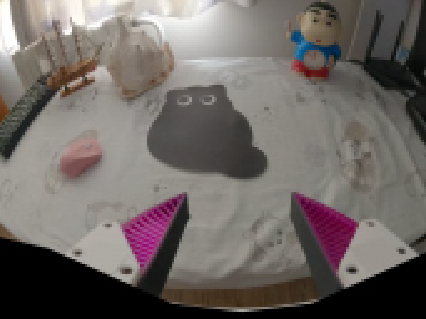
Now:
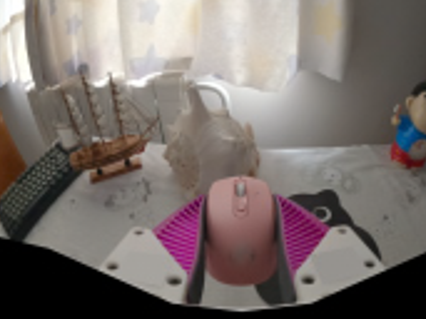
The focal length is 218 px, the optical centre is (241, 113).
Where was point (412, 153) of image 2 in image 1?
[307, 62]
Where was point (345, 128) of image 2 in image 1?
[265, 49]
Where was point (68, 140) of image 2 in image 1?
[46, 67]
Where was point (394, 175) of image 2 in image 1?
[289, 80]
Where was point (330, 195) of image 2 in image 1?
[219, 88]
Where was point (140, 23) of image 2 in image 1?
out of view
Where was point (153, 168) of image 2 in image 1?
[101, 80]
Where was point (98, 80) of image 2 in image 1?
[66, 30]
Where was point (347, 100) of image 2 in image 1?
[264, 25]
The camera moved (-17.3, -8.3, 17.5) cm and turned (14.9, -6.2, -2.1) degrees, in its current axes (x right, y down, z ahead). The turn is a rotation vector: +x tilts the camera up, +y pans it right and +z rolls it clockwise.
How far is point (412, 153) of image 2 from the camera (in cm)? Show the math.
Match in image 1: (307, 62)
Lens distortion: too large to triangulate
Depth by eye ≈ 41.2 cm
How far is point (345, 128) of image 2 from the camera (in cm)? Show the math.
Match in image 1: (265, 49)
Lens distortion: too large to triangulate
Depth by eye ≈ 73.2 cm
